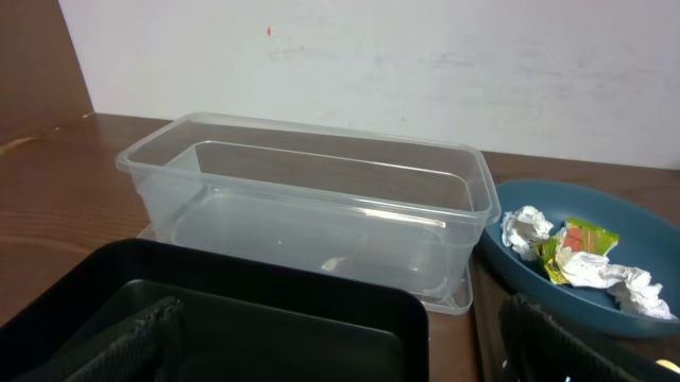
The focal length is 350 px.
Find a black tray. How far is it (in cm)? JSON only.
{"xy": [287, 324], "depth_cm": 28.3}
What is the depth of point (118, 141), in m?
0.56
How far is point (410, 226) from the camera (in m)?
0.27
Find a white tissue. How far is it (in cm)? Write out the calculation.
Location: (525, 226)
Endpoints: (514, 249), (536, 209)
Span in pixels = sqrt((536 - 514)^2 + (249 - 209)^2) = 46 px
Real span ≈ 4.8 cm
Distance = focal length * real span / span in pixels = 350 * 4.8 / 46 = 36.5 cm
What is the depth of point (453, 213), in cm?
24.8
